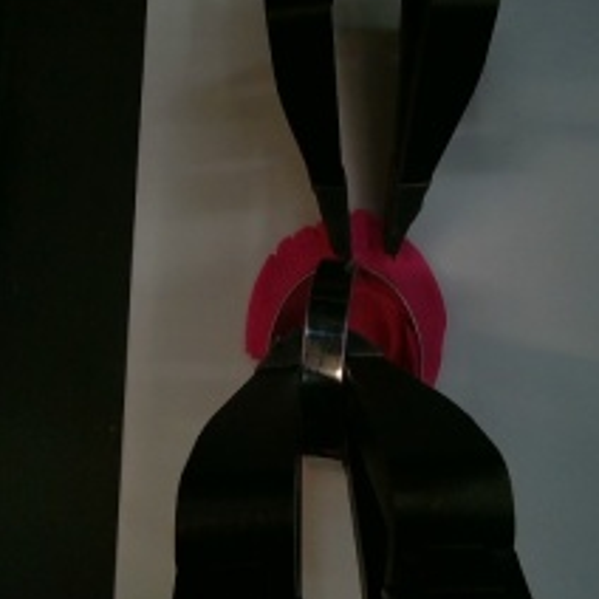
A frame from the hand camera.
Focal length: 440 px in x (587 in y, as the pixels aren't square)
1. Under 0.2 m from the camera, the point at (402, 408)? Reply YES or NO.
YES.
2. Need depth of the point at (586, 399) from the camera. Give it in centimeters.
17.0
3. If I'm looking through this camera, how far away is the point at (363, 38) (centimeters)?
20.2
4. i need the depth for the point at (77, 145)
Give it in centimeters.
21.9
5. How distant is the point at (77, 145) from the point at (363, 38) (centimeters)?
14.5
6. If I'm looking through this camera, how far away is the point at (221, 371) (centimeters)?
19.2
